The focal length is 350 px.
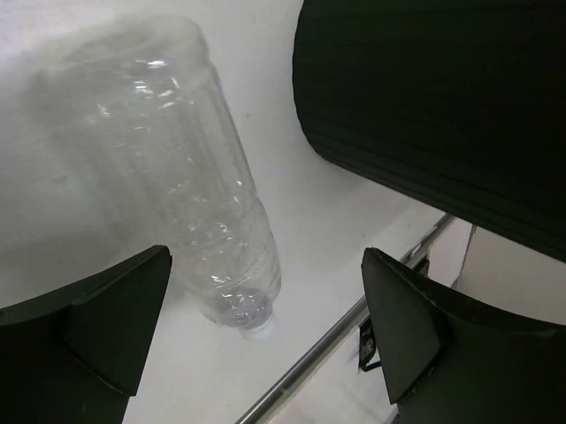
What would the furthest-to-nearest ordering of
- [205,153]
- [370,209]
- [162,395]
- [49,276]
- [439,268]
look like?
1. [439,268]
2. [370,209]
3. [162,395]
4. [205,153]
5. [49,276]

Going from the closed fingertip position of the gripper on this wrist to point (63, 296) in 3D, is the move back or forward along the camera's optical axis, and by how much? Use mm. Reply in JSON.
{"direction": "back", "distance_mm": 60}

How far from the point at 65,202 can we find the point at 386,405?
2.707 feet

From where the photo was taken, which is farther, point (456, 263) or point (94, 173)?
point (456, 263)

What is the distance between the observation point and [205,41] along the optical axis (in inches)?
7.32

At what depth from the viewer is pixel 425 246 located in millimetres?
577

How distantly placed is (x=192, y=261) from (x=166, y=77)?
0.373ft

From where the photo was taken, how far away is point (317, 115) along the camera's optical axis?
0.789 feet

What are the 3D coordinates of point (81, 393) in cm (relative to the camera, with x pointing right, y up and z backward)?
(-4.8, -4.4, -8.5)

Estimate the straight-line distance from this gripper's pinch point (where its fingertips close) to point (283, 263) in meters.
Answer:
0.165

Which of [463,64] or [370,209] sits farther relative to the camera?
[370,209]

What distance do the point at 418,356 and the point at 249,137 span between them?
0.581 feet

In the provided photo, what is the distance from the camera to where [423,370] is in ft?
0.284

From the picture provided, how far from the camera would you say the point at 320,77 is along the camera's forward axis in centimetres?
22.1

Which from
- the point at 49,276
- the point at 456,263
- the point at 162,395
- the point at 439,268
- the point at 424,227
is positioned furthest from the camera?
the point at 456,263

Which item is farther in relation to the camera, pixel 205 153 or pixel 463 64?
pixel 205 153

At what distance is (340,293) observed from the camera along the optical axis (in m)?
0.418

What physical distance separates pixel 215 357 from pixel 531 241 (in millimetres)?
241

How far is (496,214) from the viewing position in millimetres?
178

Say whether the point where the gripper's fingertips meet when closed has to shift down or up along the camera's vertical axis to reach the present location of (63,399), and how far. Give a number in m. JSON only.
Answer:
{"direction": "down", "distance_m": 0.025}

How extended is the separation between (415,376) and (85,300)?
88mm

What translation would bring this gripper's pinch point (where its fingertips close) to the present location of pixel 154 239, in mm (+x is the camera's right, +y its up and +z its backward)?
(-68, 2, -60)

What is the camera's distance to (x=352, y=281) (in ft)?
1.403

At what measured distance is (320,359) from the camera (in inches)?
17.27

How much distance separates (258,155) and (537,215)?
164mm

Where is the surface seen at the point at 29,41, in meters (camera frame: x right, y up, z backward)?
(-0.098, 0.069, -0.136)

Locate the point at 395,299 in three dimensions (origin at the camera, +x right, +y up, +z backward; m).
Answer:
(0.037, -0.026, -0.106)
